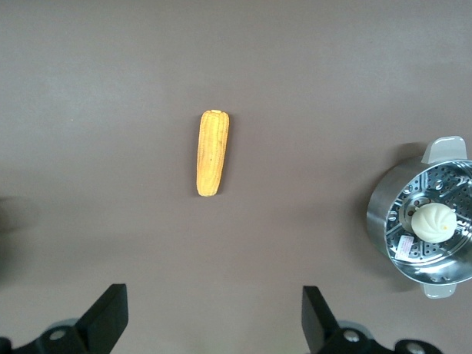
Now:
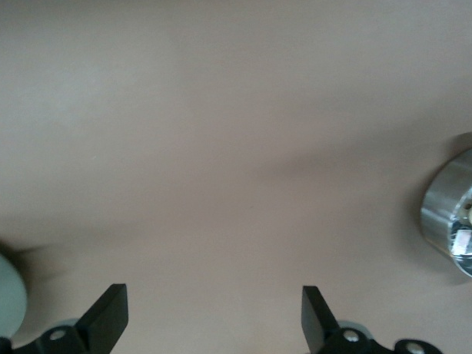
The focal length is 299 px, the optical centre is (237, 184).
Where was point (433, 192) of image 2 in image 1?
[376, 193]
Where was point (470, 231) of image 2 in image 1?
[412, 238]
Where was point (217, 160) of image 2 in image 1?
[183, 137]
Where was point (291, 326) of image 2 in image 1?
[237, 314]
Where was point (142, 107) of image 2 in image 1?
[122, 80]
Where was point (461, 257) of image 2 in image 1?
[403, 263]
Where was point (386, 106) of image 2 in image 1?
[339, 108]
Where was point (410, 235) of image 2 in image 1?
[356, 235]
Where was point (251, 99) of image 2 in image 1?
[219, 86]
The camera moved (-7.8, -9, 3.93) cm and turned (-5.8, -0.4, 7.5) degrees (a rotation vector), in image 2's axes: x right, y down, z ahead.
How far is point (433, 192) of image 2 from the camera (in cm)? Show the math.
Match in image 1: (376, 193)
Lens distortion: small
With the camera's turn undone = (376, 193) rotated by (5.8, 0.4, -7.5) degrees = (377, 144)
Disparity in x = 377 - 433 = -56 px
Pixels from centre = 377 - 237 = 140 px
Depth = (focal length · move right - pixels from centre · move ahead) / disparity = (299 · (-7.8) - 140 · 3.93) / (-56) = (-2332.2 - 550.2) / (-56) = -2882.4 / (-56) = 51.5 cm
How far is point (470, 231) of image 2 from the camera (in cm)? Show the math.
Match in image 1: (412, 238)
Lens distortion: small
With the camera's turn undone = (412, 238) rotated by (5.8, 0.4, -7.5) degrees = (417, 184)
Disparity in x = 417 - 470 = -53 px
Pixels from centre = 417 - 237 = 180 px
Depth = (focal length · move right - pixels from centre · move ahead) / disparity = (299 · (-7.8) - 180 · 3.93) / (-53) = (-2332.2 - 707.4) / (-53) = -3039.6 / (-53) = 57.4 cm
